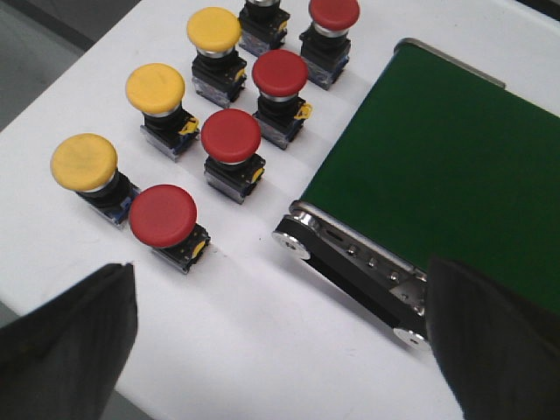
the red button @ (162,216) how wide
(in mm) Close to 37 millimetres.
